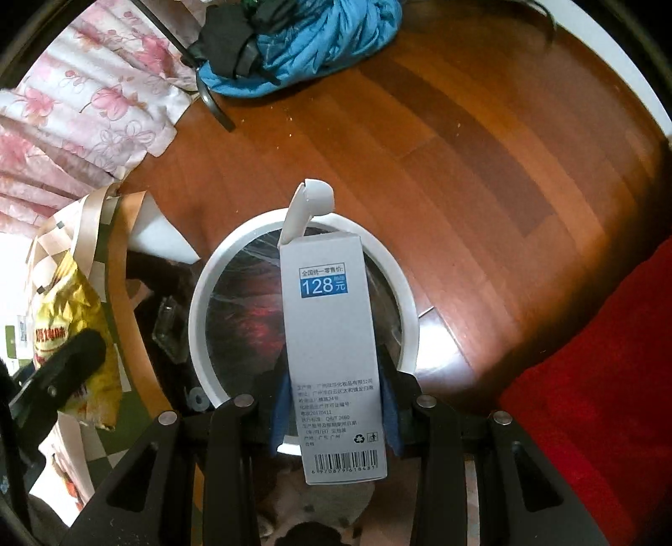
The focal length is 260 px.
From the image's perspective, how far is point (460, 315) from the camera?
43.5 cm

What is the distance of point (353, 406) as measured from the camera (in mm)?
90

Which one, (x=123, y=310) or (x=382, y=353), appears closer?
(x=382, y=353)

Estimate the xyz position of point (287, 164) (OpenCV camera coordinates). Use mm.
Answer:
(-111, -285, 561)

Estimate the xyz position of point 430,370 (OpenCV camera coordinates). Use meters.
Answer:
(0.180, 0.159, 0.440)

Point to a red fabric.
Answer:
[588, 378]

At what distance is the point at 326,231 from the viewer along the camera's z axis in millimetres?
234

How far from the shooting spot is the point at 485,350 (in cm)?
41.6

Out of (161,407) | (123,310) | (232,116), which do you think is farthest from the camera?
(232,116)

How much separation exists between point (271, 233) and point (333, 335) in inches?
7.74

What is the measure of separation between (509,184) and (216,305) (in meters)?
0.577

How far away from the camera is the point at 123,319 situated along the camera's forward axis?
0.976 ft

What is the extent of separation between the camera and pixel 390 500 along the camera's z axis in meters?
0.422

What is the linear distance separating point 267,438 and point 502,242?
20.29 inches

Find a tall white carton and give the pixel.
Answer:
[330,319]

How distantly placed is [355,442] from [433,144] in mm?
573

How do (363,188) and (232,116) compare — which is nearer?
(363,188)

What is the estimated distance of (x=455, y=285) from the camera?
44.3 centimetres

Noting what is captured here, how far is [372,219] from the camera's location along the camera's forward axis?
495mm
